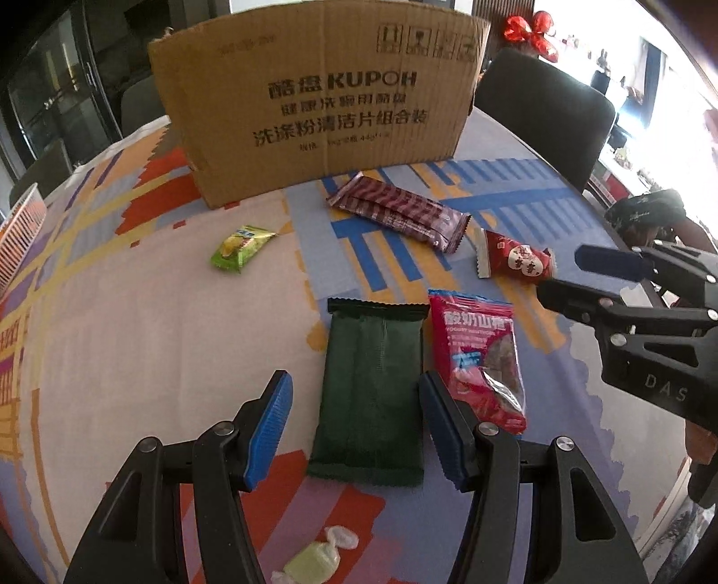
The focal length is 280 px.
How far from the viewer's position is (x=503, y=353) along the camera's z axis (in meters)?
0.13

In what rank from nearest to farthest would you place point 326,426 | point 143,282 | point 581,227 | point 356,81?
point 326,426 < point 356,81 < point 143,282 < point 581,227

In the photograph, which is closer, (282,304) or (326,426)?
(326,426)

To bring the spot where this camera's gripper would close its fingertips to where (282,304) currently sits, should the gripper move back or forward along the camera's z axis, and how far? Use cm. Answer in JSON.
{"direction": "forward", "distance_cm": 2.5}

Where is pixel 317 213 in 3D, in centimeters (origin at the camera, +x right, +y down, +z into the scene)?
(-2.8, -6.7, 19.1)

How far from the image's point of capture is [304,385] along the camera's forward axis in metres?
0.13

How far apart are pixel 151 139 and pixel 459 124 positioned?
48.1 cm

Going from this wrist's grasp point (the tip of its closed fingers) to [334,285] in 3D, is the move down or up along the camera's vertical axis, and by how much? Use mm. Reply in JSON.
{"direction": "up", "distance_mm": 47}

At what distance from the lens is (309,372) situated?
136 millimetres

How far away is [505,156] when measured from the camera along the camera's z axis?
0.25 m

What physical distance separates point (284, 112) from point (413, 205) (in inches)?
4.39

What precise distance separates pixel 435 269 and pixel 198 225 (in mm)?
183

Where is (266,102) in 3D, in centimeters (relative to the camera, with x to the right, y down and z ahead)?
(-5.7, -12.9, 13.4)

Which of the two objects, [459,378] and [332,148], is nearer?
[459,378]

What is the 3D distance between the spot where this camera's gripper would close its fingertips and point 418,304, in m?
0.06

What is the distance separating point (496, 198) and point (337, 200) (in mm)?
140

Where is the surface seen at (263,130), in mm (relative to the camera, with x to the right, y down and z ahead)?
(-63, -119, 152)

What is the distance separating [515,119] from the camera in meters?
0.49

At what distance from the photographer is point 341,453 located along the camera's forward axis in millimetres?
110

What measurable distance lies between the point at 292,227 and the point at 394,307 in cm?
9.5

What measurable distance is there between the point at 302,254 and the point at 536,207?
0.701 feet

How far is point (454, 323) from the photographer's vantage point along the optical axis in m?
0.13

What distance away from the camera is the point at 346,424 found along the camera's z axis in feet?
0.38

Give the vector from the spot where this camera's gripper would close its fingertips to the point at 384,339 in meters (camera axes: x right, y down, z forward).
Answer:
(0.014, -0.018, 0.003)

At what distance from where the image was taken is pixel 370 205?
185mm

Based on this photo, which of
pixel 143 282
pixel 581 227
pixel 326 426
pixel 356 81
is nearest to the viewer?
pixel 326 426
